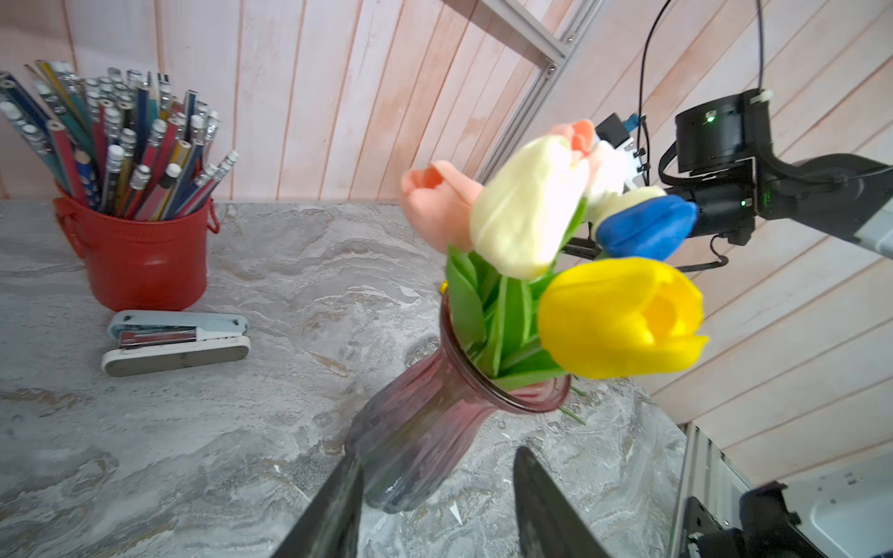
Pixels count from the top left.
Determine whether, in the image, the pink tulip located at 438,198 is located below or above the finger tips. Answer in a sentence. In the image, the pink tulip located at 438,198 is above the finger tips.
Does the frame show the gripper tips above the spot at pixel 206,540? Yes.
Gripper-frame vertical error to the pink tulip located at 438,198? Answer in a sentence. The up/down move of the end effector in its own frame that lines it up with the pink tulip located at 438,198 is 2.4 inches up.
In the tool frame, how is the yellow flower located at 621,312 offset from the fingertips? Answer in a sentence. The gripper should go 1.8 inches to the right, 1.8 inches up and 0.2 inches forward.
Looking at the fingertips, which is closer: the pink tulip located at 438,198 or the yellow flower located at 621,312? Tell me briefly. closer: the yellow flower
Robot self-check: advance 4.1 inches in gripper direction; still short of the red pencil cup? yes
